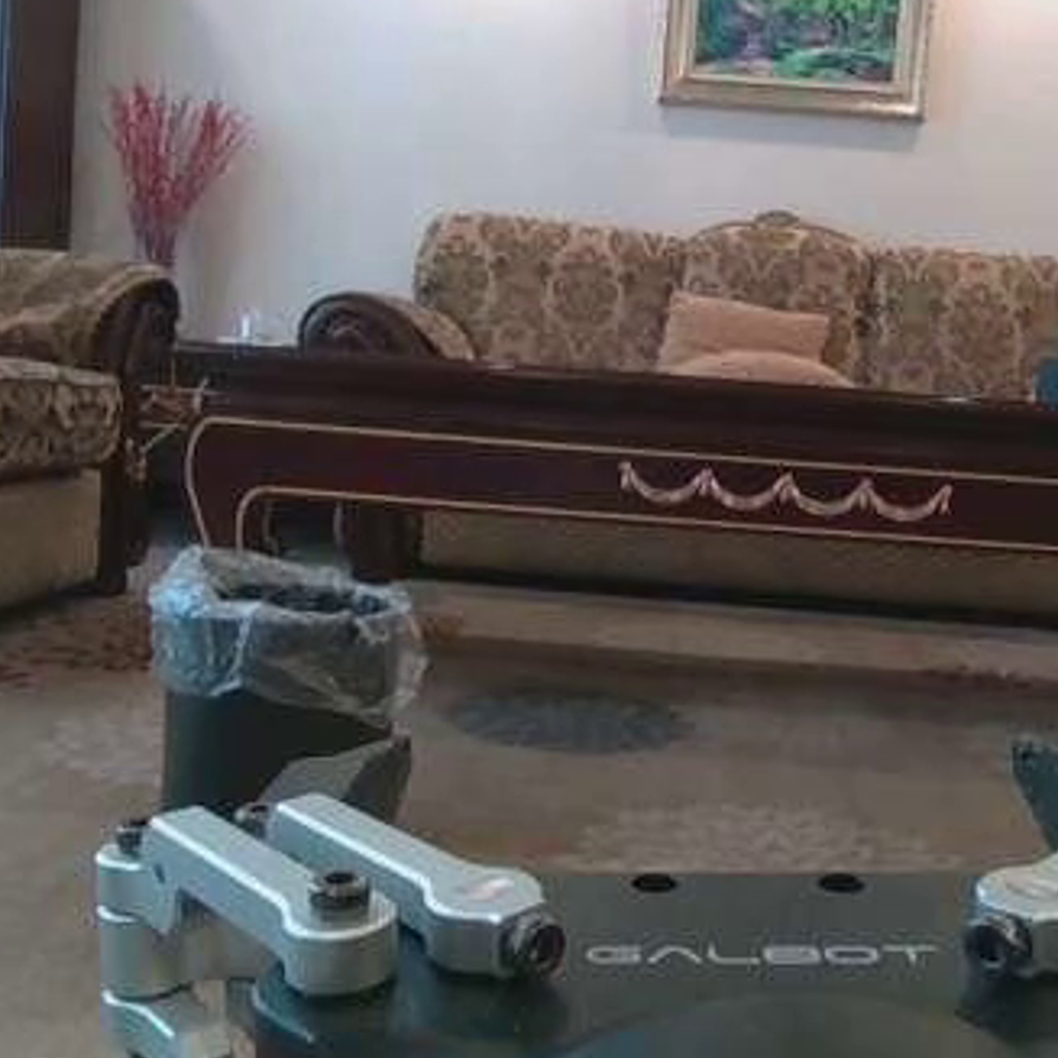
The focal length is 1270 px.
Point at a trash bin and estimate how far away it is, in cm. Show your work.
Pixel: (286, 664)
Edges: (165, 684), (423, 667)
Size in pixels = √((423 − 165)² + (684 − 667)²) = 259 px
True size ≈ 23.8 cm
Depth = focal length × true size ÷ size in pixels = 1270 × 23.8 ÷ 259 = 116.7 cm
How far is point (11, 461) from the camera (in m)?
2.007
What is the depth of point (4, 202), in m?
3.577
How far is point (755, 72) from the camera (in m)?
3.835
